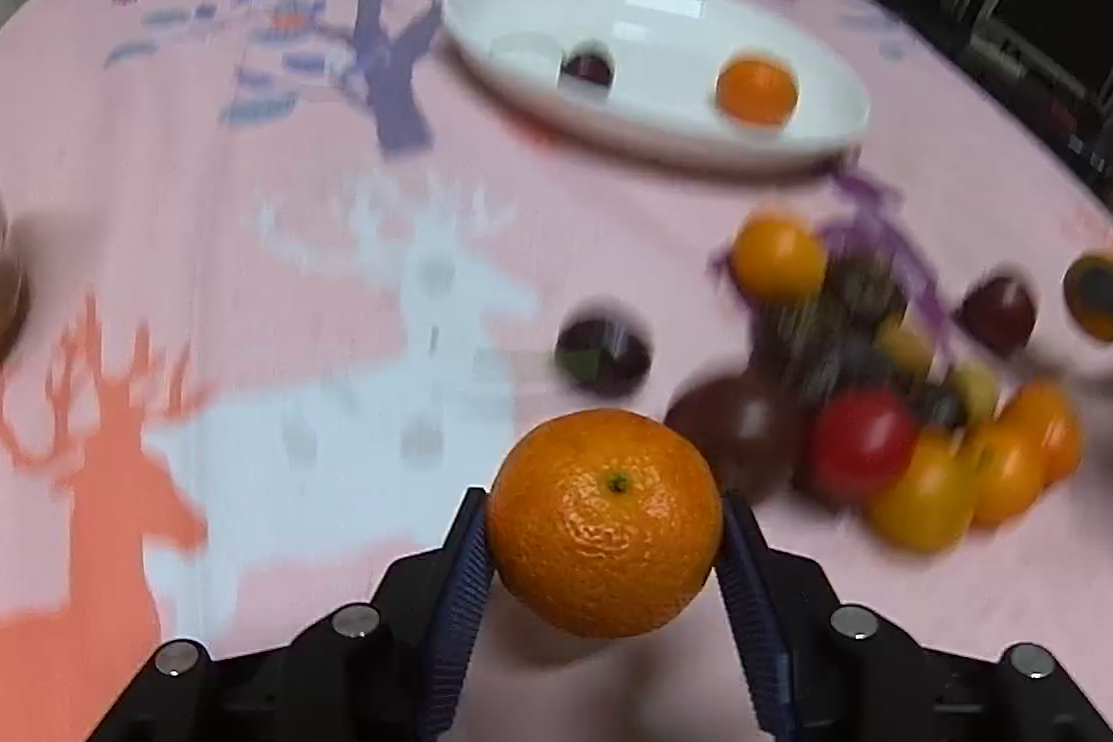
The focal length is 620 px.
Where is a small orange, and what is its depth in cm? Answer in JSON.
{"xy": [756, 89], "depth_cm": 29.8}
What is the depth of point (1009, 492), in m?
0.170
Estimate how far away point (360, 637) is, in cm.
7.0
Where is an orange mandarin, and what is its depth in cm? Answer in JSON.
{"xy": [607, 521], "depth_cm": 9.9}
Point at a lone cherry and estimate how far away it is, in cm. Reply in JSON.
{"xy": [604, 350], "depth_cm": 18.1}
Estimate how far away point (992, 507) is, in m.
0.172
